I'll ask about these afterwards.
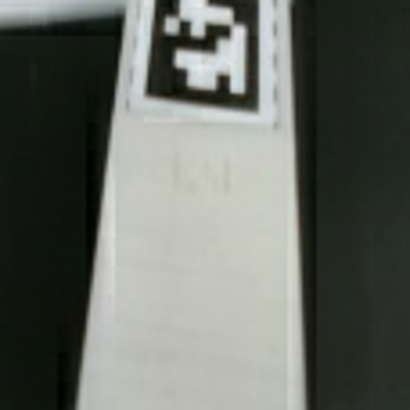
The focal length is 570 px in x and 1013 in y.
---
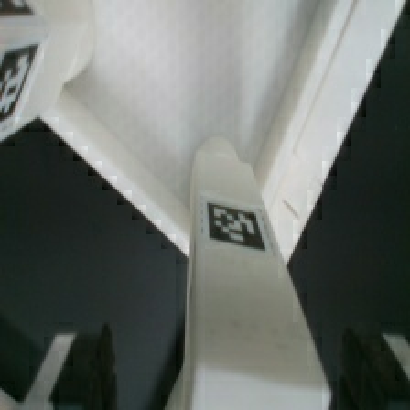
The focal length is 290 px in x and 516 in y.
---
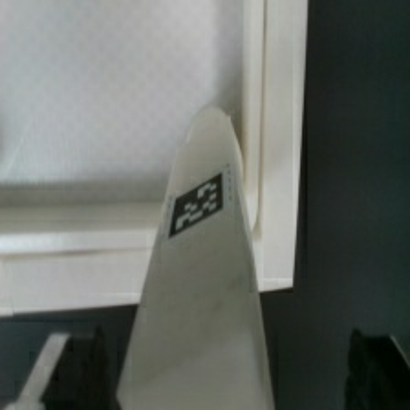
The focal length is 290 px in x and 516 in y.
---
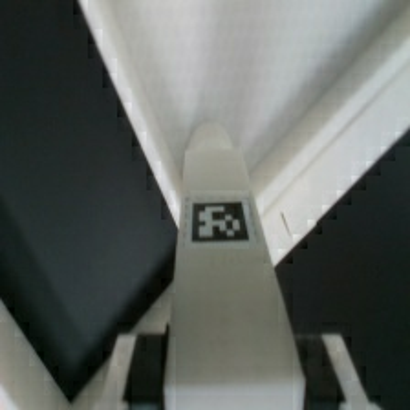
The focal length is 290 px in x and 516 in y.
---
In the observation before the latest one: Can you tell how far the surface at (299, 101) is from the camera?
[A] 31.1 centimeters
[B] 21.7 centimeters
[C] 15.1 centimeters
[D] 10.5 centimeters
[C] 15.1 centimeters
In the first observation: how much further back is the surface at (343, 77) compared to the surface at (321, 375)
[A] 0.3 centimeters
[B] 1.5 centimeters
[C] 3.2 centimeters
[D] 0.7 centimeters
[C] 3.2 centimeters
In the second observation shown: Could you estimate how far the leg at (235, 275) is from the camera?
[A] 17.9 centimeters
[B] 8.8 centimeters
[B] 8.8 centimeters
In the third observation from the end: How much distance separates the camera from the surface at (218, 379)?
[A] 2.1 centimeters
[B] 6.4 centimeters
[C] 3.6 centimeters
[B] 6.4 centimeters
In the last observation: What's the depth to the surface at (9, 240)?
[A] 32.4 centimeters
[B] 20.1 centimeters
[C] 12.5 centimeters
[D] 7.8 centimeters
[B] 20.1 centimeters
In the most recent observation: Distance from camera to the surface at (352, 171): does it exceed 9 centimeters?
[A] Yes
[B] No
[A] Yes
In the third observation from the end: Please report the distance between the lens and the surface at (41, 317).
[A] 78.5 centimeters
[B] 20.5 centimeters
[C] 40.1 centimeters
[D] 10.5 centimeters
[B] 20.5 centimeters
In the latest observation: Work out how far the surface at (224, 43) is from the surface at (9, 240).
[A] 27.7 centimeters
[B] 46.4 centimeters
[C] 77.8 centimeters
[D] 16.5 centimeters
[D] 16.5 centimeters
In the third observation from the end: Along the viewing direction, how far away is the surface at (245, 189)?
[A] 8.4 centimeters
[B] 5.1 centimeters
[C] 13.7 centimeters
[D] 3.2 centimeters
[C] 13.7 centimeters
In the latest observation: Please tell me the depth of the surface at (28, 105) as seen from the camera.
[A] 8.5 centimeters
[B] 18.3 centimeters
[B] 18.3 centimeters
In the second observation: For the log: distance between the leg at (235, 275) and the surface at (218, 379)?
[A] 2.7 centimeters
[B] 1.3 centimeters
[A] 2.7 centimeters
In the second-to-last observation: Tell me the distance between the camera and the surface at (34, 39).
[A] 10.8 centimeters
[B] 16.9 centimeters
[B] 16.9 centimeters
